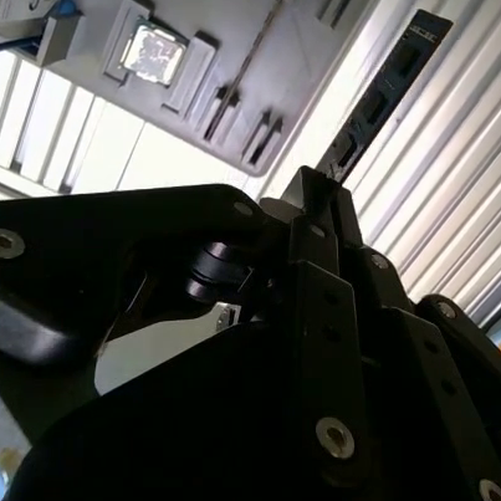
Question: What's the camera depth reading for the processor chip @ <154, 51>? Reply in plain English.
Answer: Looking through the camera, the processor chip @ <154, 51> is about 32.5 centimeters away.

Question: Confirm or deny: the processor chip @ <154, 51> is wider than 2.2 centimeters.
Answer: Yes

